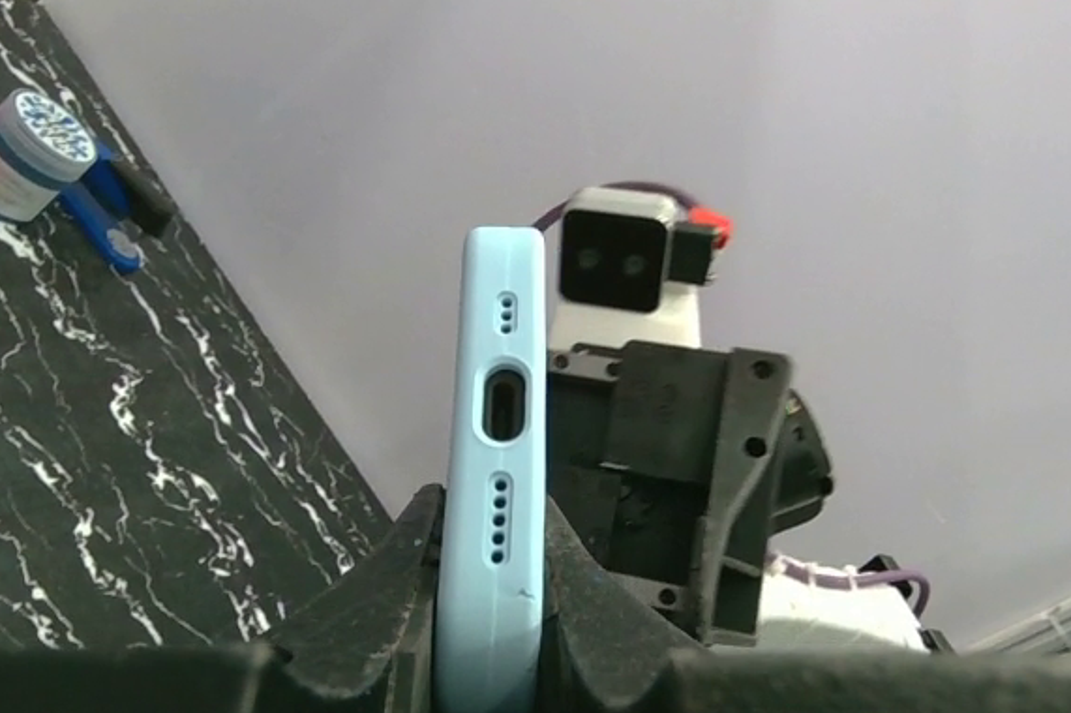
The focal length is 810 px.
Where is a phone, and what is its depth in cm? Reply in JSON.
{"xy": [494, 443], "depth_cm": 9.9}
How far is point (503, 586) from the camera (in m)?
0.089
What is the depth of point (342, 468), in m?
0.768
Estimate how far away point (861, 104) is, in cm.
67.7
